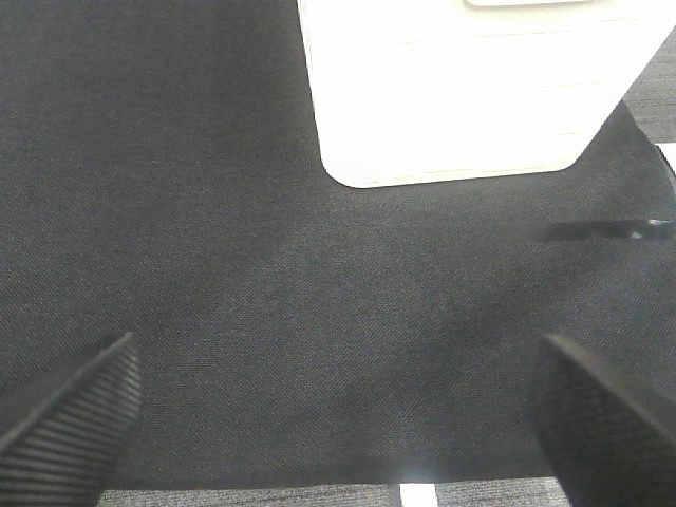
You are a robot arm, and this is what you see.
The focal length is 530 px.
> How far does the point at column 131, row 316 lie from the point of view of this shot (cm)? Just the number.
35.3
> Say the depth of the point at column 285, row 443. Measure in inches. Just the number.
12.2
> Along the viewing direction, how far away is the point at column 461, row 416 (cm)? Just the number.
32.0
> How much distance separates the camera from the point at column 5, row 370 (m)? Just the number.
0.332
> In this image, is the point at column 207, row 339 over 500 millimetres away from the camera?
no
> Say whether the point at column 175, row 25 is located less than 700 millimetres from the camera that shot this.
yes
